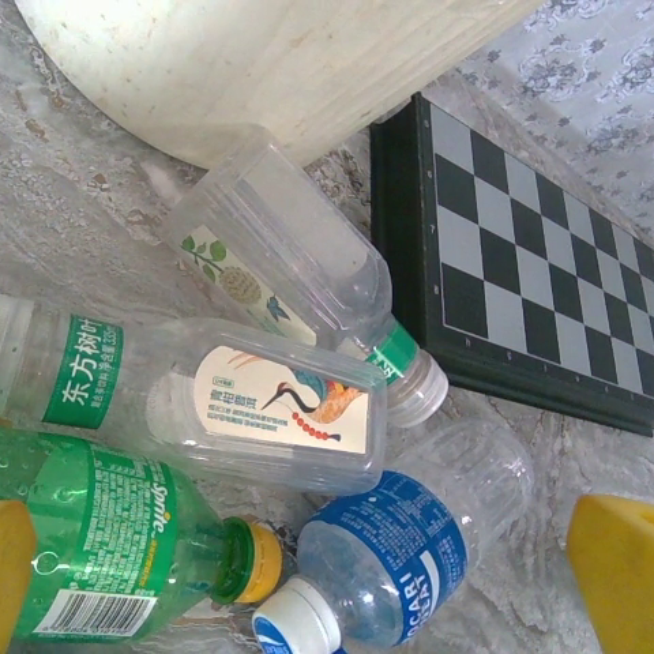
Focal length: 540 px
which is further from the gripper's fingertips, the bird label located at 243,409 or the blue-labelled Pocari bottle located at 406,545? give the object's name. The blue-labelled Pocari bottle.
Suppose the gripper doesn't move. Would the green Sprite bottle located at 60,497 need to move left to come in line with it? No.
